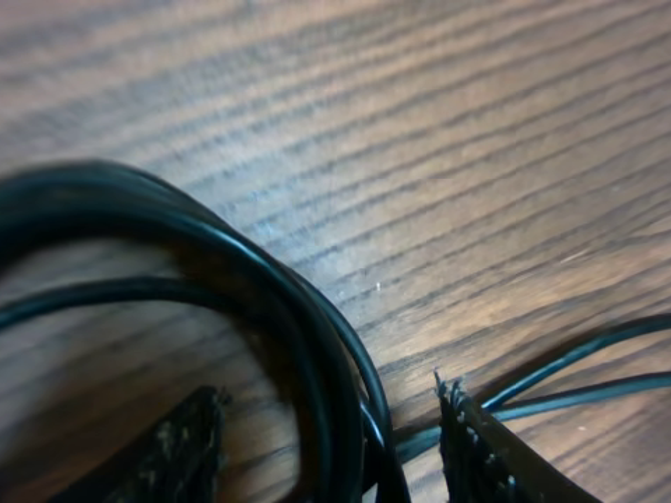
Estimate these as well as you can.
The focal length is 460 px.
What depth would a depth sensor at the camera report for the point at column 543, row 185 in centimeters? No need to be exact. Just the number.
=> 14
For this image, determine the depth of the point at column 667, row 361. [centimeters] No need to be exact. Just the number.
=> 15
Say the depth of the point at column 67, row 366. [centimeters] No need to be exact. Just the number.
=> 10
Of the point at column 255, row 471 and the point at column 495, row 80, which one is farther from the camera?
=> point at column 495, row 80
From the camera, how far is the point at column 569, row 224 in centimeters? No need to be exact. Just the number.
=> 14
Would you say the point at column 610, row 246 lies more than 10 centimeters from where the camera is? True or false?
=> True
